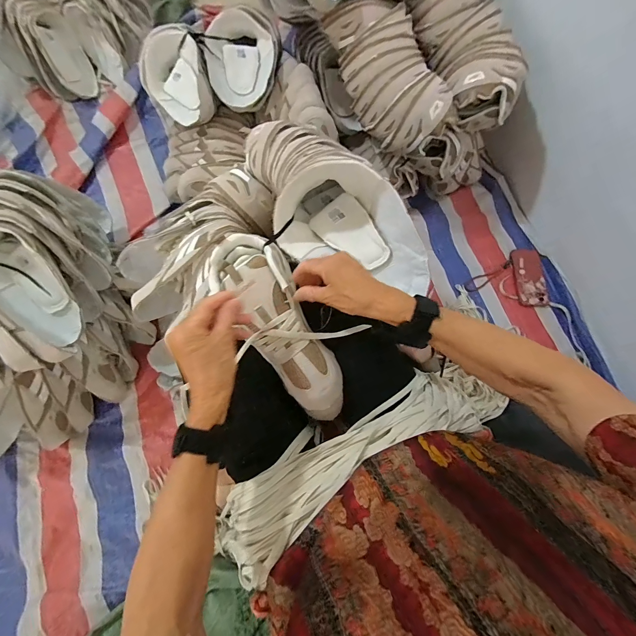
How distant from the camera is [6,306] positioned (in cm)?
60.0

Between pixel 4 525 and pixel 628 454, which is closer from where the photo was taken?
pixel 628 454

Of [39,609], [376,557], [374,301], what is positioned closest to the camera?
[376,557]

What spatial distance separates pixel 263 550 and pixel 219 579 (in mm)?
350

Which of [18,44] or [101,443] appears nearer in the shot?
[101,443]

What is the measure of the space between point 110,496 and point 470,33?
1.230 meters

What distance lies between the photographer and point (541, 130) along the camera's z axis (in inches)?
29.57

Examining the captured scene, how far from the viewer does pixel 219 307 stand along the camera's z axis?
1.086 ft

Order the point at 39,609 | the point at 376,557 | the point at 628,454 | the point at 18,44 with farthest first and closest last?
the point at 18,44
the point at 39,609
the point at 376,557
the point at 628,454

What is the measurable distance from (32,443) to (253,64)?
1.020m

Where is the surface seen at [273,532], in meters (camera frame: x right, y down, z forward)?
(-0.051, 0.247, 0.365)

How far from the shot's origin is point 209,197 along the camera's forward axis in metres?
0.581

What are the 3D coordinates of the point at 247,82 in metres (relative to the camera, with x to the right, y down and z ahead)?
(-0.176, -0.591, 0.794)

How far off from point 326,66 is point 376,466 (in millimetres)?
901

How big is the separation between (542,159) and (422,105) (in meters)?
0.383

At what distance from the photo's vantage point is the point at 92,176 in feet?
2.891

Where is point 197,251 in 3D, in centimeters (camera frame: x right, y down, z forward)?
(-21.0, -11.7, 55.3)

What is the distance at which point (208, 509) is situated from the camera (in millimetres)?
288

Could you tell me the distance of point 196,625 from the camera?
0.254 meters

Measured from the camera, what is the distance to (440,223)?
0.876 metres

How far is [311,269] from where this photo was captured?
374mm

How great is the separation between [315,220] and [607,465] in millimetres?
439

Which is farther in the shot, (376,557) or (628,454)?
(376,557)
